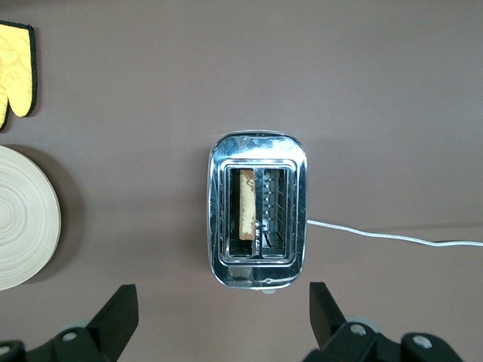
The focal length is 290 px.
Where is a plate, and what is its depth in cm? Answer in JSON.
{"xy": [29, 203], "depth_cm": 60.1}
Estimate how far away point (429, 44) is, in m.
0.609
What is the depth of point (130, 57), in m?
0.602
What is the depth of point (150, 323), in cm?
64.8
